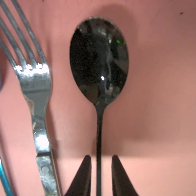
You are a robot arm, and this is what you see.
> lateral/vertical alignment correction for the grey-handled fork at (36,84)
Answer in a sentence.
You'd go 2 inches to the left and 2 inches up.
